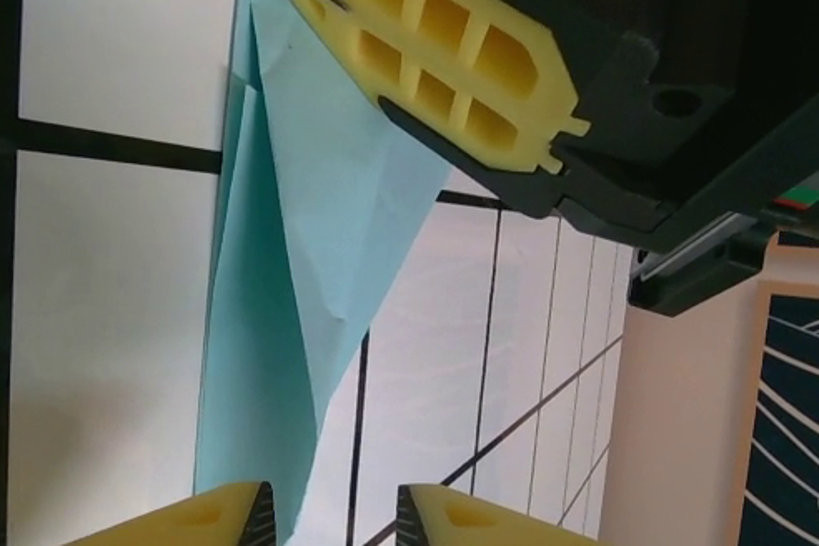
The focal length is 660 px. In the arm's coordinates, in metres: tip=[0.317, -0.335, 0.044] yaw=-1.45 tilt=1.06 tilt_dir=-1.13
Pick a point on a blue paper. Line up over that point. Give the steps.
Blue paper: pixel (327, 193)
Where the gripper would land: (158, 456)
Offset right in the image ≈ 0.047 m
Offset up in the image ≈ 0.042 m
Image right, in the arm's axes = (cos(yaw), sin(yaw)) = (cos(-1.45), sin(-1.45)) = (0.121, -0.993)
Image up, in the arm's axes = (-sin(yaw), cos(yaw)) = (0.993, 0.121)
Move = offset right × image right + offset up × image up = 0.047 × (0.121, -0.993) + 0.042 × (0.993, 0.121) = (0.047, -0.042) m
Goal = tip + move = (0.317, -0.335) + (0.047, -0.042) = (0.364, -0.377) m
Distance to move = √(0.047² + (-0.042)²) = 0.063 m
Lined up to begin with (within 0.02 m)? 0.063 ≥ 0.02, so no
